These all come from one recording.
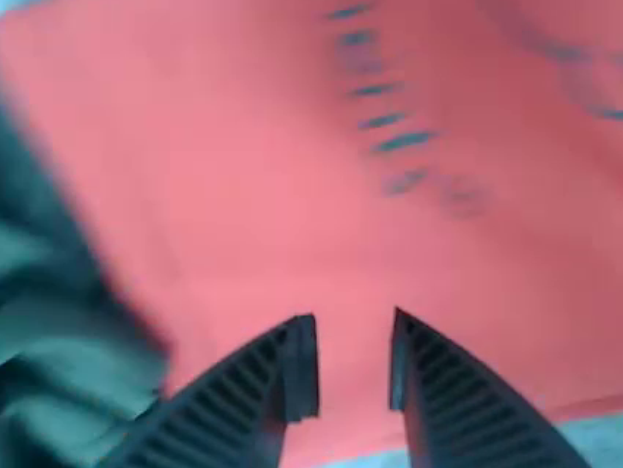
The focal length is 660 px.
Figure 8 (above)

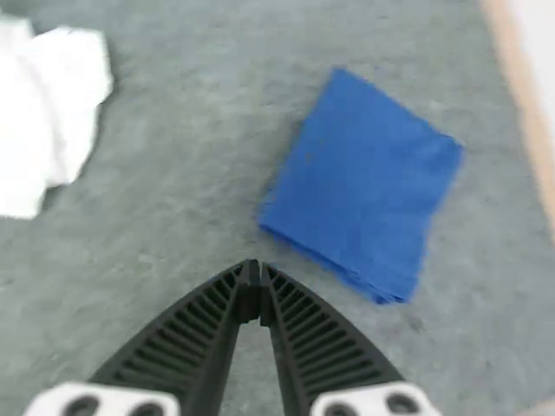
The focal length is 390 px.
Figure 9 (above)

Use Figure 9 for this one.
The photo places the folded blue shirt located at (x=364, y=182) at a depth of 315 millimeters.
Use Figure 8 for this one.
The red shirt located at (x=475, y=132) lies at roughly 148 millimeters from the camera.
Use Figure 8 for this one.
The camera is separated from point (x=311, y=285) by 170 millimeters.
